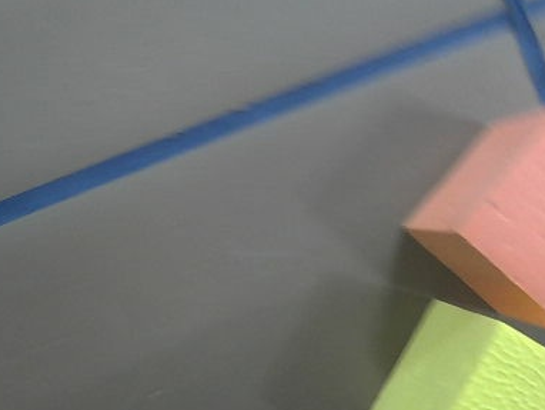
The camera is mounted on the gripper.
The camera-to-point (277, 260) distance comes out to 294 millimeters.
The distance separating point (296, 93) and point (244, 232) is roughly 66 millimeters.
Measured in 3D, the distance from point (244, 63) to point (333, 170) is 62 millimeters.
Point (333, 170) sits 299 millimeters from the camera.
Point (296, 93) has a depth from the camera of 298 millimeters.
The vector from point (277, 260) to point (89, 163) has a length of 93 millimeters.
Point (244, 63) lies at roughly 295 millimeters from the camera.
